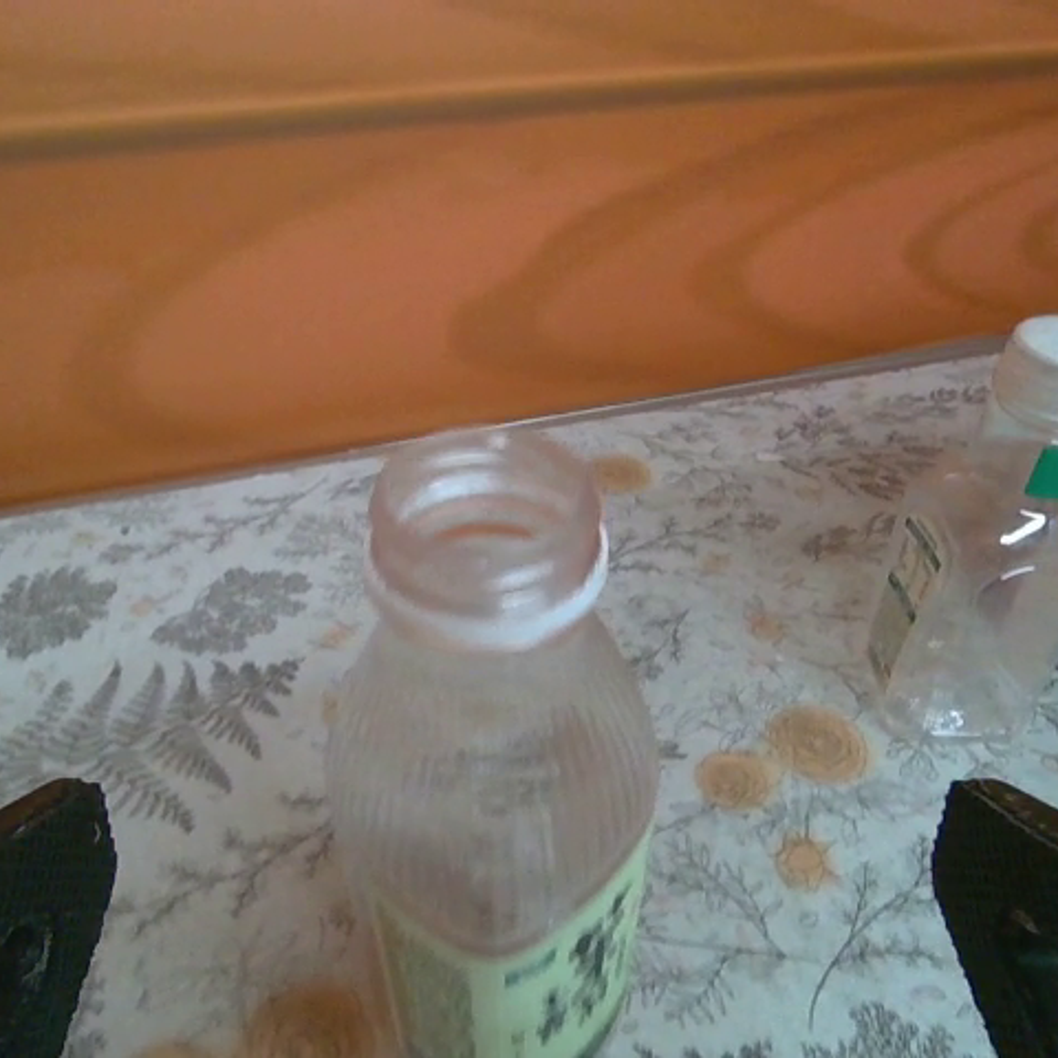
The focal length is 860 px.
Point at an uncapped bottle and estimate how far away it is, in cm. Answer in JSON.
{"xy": [494, 730], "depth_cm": 14.1}
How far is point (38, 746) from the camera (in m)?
0.344
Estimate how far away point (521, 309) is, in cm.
54.0
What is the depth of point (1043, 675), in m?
0.317
